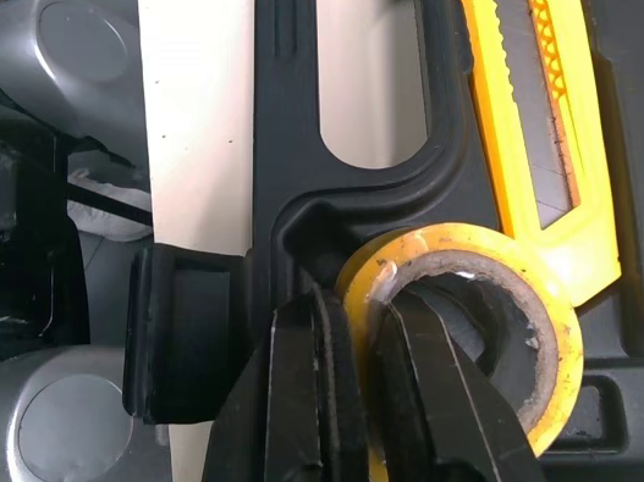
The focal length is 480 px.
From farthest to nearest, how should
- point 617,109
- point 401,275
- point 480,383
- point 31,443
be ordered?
point 31,443, point 617,109, point 401,275, point 480,383

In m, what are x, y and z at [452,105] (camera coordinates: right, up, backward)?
(0.032, 0.033, -0.117)

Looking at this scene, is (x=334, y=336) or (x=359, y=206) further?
(x=359, y=206)

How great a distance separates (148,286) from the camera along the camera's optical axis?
10.1cm

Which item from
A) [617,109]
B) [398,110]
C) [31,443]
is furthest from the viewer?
[31,443]

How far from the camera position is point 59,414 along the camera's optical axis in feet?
0.761

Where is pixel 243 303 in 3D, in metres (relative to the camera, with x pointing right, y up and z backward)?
(-0.018, -0.014, -0.107)

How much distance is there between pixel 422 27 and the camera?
0.416 feet

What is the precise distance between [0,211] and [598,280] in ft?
0.886

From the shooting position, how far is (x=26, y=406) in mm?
226

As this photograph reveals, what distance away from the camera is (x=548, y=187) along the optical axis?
0.109 metres

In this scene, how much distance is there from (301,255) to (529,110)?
6.4 centimetres

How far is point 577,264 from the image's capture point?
0.105 m

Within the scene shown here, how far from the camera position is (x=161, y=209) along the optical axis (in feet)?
0.466

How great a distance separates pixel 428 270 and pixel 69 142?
0.992ft

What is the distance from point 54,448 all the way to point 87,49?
24.6 cm

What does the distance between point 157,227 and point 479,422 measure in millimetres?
108

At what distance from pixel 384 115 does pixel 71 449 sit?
0.718ft

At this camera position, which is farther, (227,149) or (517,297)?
(227,149)

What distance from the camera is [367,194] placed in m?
0.109

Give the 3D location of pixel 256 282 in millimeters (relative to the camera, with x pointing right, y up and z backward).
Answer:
(-14, -9, -104)

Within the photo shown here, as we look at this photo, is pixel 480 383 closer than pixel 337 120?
Yes

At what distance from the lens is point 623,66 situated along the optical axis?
0.381ft
